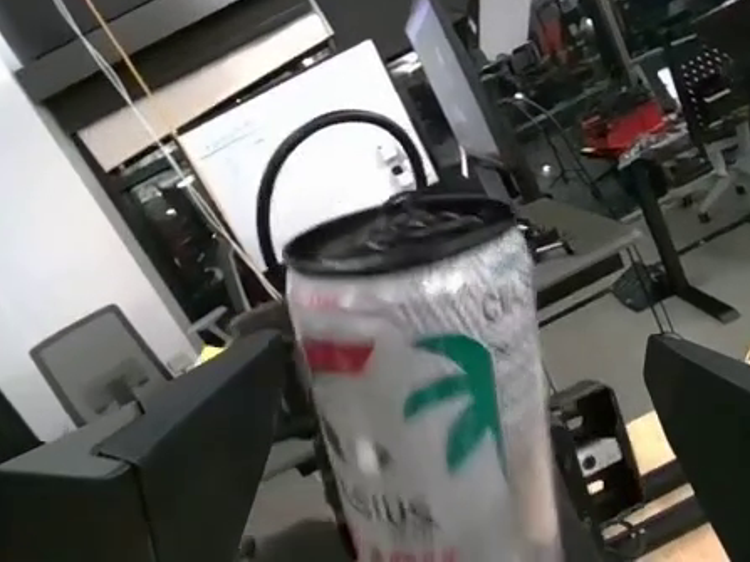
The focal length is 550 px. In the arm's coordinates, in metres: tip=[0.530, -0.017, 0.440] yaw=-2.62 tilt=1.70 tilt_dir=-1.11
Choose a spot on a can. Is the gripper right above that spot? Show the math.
Can: at (416, 376)
Going straight down, the gripper lands at: (479, 351)
Offset right in the image ~ -0.014 m
Offset up in the image ~ 0.002 m
Image right, in the arm's axes = (cos(yaw), sin(yaw)) = (cos(-2.62), sin(-2.62)) = (-0.867, -0.498)
Image up, in the arm's axes = (-sin(yaw), cos(yaw)) = (0.498, -0.867)
Move = offset right * image right + offset up * image up = -0.014 * (-0.867, -0.498) + 0.002 * (0.498, -0.867) = (0.013, 0.005) m
Goal = tip + move = (0.530, -0.017) + (0.013, 0.005) = (0.543, -0.012) m
Length of the move = sqrt(0.013**2 + 0.005**2) = 0.014 m
Lined up (within 0.02 m)? 0.014 < 0.02, so yes
